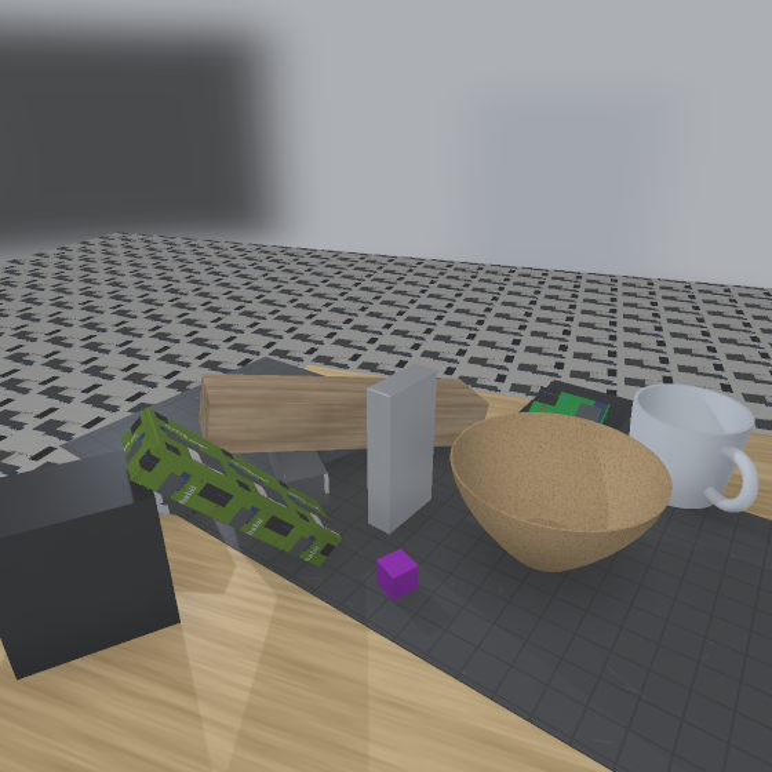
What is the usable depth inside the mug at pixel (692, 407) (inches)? 3
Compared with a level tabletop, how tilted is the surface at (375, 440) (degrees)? 90
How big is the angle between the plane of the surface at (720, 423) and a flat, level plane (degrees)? 85
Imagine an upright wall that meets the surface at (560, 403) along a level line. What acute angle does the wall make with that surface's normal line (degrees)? 33
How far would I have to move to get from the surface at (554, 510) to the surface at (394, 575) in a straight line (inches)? 6
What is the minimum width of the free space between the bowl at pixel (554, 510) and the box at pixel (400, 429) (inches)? 1
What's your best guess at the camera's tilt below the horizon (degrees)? 26
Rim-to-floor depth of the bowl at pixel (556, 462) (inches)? 3
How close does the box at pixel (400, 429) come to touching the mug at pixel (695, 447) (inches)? 6
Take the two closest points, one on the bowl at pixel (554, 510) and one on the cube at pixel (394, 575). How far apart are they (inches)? 2
